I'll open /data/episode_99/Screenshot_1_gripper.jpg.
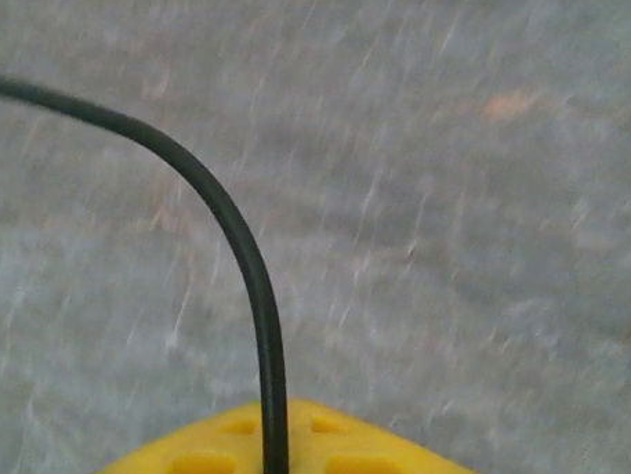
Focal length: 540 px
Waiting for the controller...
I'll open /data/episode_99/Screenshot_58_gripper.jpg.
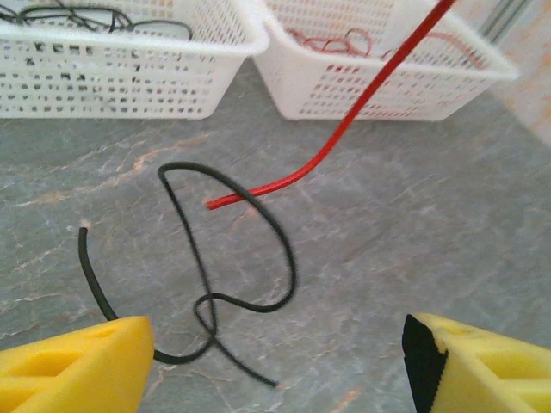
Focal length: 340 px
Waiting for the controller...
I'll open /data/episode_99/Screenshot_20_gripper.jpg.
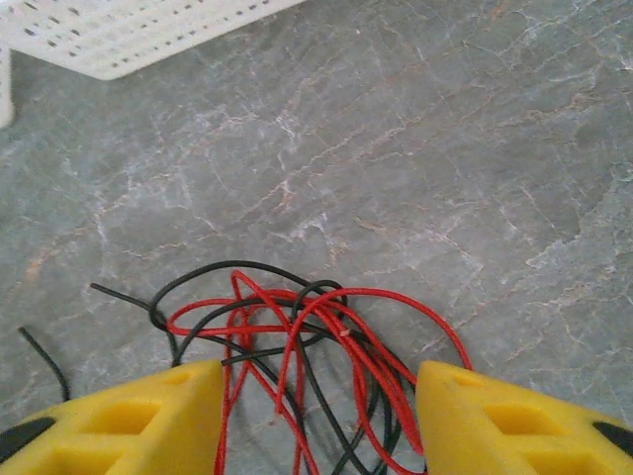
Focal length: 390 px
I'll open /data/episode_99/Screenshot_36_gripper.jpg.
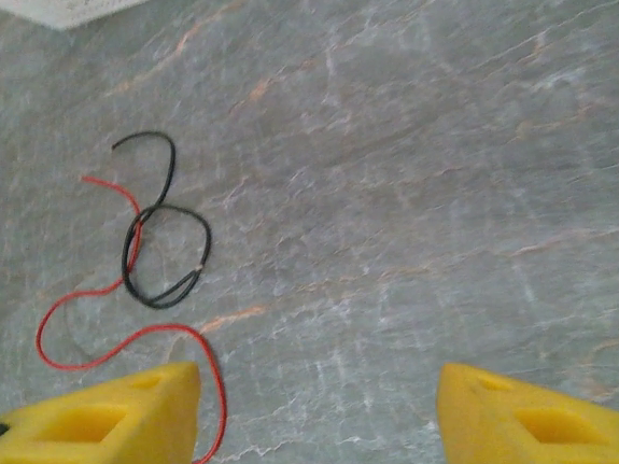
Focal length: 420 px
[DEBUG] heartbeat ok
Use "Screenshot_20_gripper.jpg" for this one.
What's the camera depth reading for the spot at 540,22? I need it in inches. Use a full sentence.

The spot at 540,22 appears at a camera distance of 8.5 inches.

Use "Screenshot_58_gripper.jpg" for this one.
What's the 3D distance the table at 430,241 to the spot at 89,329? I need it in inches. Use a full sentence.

The distance separating the table at 430,241 and the spot at 89,329 is roughly 13.5 inches.

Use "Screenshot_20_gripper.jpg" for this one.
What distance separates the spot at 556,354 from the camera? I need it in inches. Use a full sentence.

As far as I can tell, the spot at 556,354 is 7.1 inches from the camera.

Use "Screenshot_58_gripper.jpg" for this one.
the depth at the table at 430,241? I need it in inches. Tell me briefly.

The depth at the table at 430,241 is 13.9 inches.

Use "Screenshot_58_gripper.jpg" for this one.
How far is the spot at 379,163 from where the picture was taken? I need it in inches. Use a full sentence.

From where the picture was taken, the spot at 379,163 is about 16.2 inches away.

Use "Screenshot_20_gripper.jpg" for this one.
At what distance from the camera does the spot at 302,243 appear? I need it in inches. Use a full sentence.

In camera coordinates, the spot at 302,243 has a depth of 8.8 inches.

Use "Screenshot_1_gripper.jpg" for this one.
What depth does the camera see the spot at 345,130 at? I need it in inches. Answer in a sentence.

The distance from the camera to the spot at 345,130 comes out to 9.1 inches.

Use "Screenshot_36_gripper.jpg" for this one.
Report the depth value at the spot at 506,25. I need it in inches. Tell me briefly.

The depth at the spot at 506,25 is 9.9 inches.

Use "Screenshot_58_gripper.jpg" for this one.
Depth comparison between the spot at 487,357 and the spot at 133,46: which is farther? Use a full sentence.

Of the pair the spot at 487,357 and the spot at 133,46, the one farther out is the spot at 133,46.

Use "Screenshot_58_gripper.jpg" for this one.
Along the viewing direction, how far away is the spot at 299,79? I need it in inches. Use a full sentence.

In camera coordinates, the spot at 299,79 has a depth of 13.5 inches.

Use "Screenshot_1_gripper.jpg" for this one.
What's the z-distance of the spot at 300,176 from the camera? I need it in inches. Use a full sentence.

Looking through the camera, the spot at 300,176 is about 8.9 inches away.

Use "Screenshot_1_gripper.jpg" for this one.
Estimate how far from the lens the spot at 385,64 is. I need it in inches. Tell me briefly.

The spot at 385,64 sits 9.5 inches from the camera.

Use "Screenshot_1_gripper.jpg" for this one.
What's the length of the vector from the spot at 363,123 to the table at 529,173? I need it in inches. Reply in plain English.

Straight-line distance, the spot at 363,123 to the table at 529,173: 2.7 inches.

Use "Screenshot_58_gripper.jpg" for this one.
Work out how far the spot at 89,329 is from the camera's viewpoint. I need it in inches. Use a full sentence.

As far as I can tell, the spot at 89,329 is 3.2 inches from the camera.

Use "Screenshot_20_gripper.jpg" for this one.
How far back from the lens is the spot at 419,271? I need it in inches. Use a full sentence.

Looking through the camera, the spot at 419,271 is about 8.1 inches away.

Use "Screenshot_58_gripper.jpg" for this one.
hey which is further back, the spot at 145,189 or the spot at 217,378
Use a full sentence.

Seen from the camera, of the spot at 145,189 and the spot at 217,378 the further one is the spot at 145,189.

